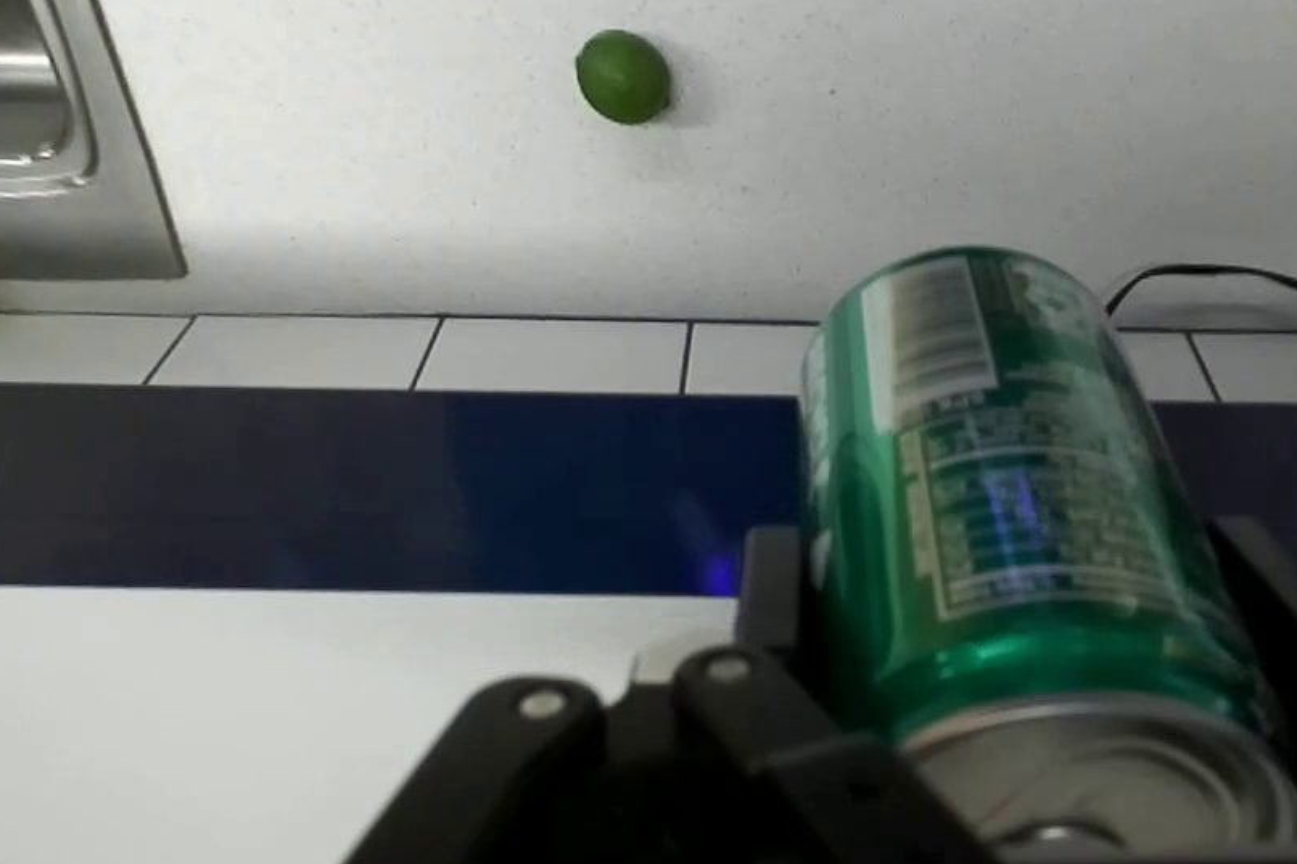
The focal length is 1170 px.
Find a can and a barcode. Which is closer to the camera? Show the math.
Can: at (1038, 649), depth ≈ 12.4 cm
Barcode: at (938, 351), depth ≈ 16.5 cm
Depths: 12.4 < 16.5
Closer to the camera: can
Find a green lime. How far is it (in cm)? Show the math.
Pixel: (623, 69)
Endpoints: (578, 78), (670, 78)
Span in the image = 670 - 578 = 92 px
Actual span ≈ 6.2 cm
Depth = focal length * actual span / span in the image = 1170 * 6.2 / 92 = 78.8 cm
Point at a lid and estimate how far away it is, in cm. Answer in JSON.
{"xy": [1088, 774], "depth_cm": 12.4}
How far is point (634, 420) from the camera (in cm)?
29.1
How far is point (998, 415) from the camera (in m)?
0.152
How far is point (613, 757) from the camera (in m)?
0.116
